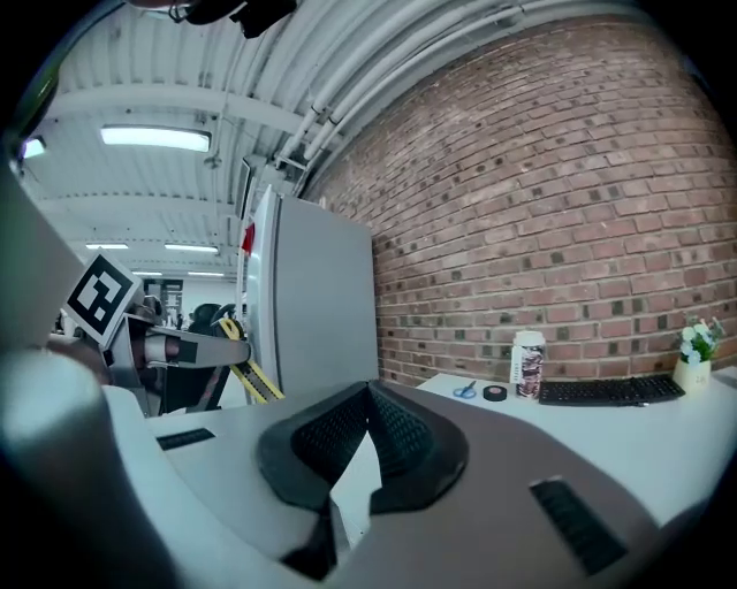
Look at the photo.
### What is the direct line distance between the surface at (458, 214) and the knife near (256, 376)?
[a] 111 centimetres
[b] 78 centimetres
[b]

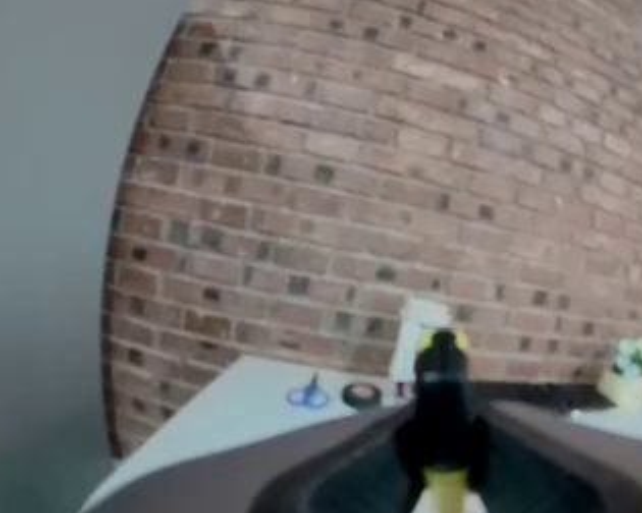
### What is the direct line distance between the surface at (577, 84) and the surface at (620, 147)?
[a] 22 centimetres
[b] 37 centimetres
[a]

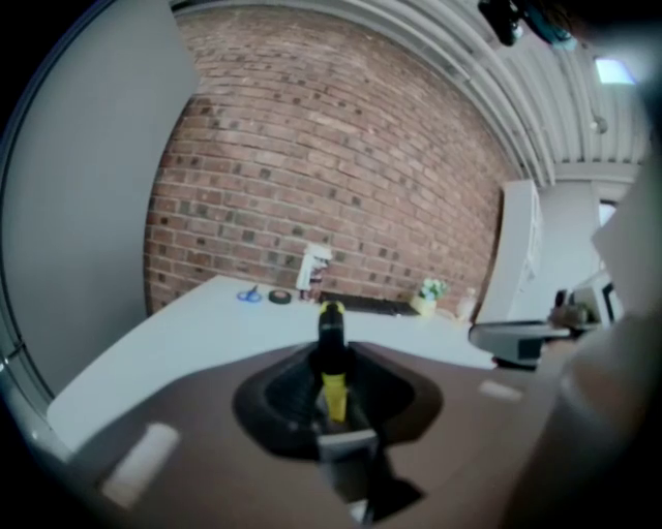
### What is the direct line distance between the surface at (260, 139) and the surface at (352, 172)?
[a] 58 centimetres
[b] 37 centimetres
[b]

